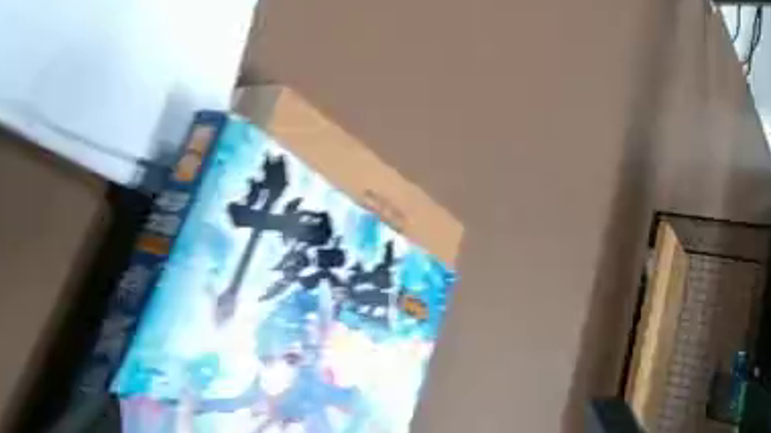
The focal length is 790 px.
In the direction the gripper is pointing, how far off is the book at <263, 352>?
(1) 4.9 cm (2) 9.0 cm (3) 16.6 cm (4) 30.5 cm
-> 2
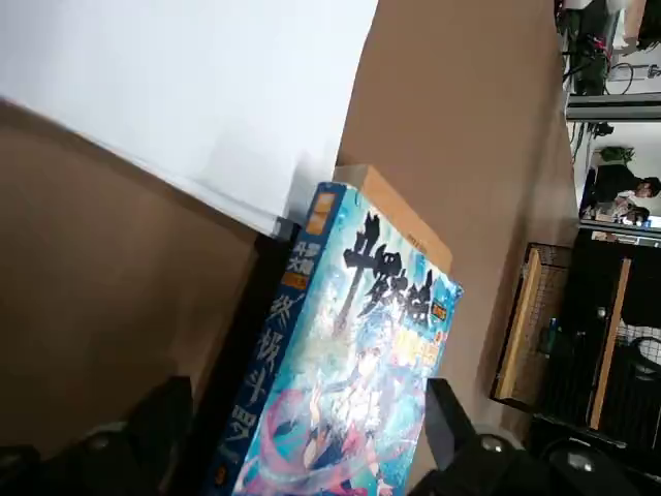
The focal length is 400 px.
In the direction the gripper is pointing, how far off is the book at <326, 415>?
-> 1.4 cm.
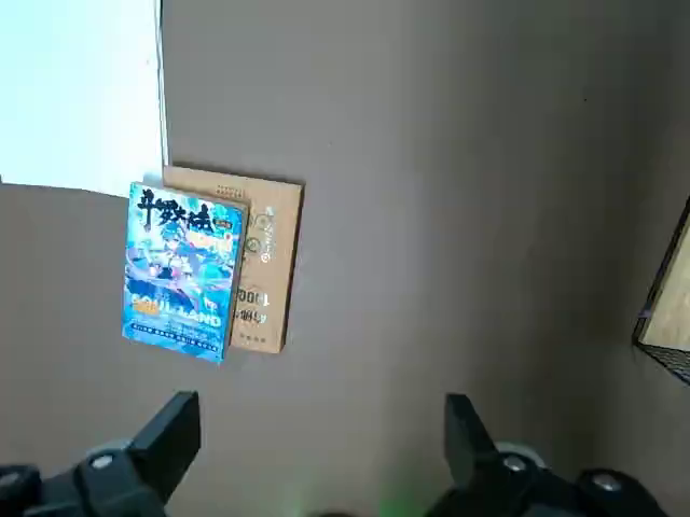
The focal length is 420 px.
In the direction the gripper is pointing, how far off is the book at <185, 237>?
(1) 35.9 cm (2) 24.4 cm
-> 1
